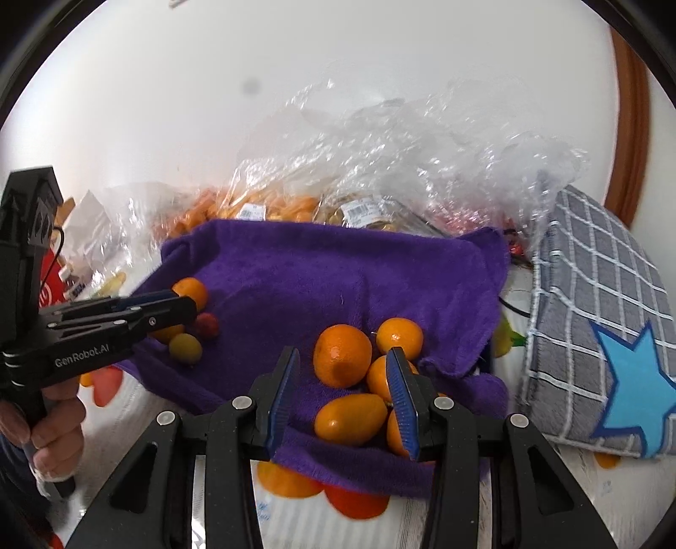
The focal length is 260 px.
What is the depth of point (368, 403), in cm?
13.2
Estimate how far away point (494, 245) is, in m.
0.221
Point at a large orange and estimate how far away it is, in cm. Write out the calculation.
Location: (342, 356)
Endpoints: (334, 387), (350, 325)
Span in the image = sqrt((350 - 334)^2 + (387 - 325)^2) = 64 px
Real span ≈ 4.1 cm
Depth = focal length * real span / span in the image = 260 * 4.1 / 64 = 16.7 cm
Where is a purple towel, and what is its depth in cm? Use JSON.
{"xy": [330, 275], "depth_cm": 25.9}
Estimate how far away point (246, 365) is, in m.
0.186
